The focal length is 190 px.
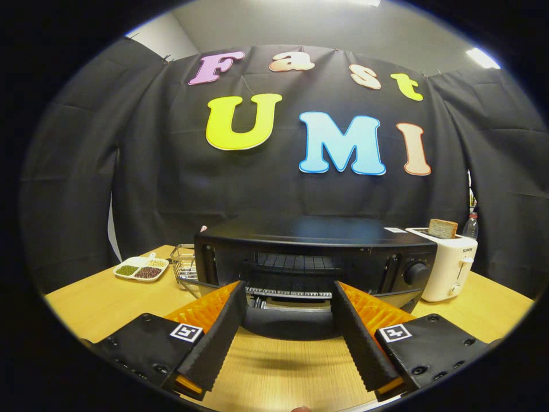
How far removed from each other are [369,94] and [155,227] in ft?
4.048

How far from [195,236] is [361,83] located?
3.490 ft

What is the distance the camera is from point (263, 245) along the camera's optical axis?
0.207 metres

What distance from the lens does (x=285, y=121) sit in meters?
0.705

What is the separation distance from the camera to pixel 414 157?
663 mm

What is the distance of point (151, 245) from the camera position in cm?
68.8

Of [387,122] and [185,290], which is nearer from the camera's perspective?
[185,290]

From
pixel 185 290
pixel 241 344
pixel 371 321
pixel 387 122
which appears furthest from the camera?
pixel 387 122

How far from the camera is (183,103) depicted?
731 millimetres

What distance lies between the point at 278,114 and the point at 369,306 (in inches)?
31.78

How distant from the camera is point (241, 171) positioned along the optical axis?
70.3 cm

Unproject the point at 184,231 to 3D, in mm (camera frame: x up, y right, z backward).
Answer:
(-114, -372, -702)

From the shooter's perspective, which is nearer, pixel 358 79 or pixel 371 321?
pixel 371 321

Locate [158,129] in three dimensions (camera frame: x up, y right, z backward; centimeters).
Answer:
(43.0, -58.1, -71.6)

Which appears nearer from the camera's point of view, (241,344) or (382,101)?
(241,344)

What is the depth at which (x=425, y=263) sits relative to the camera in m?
0.177

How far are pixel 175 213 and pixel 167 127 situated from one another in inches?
18.74

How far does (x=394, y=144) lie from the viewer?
0.674 m

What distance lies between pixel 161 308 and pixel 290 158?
0.676m

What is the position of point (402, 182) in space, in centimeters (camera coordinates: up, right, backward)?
(12.5, 54.5, -66.8)

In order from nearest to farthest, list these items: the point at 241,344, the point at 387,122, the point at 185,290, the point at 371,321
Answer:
the point at 371,321 → the point at 241,344 → the point at 185,290 → the point at 387,122

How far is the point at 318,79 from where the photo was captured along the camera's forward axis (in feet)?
2.326

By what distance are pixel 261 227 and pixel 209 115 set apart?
726 mm
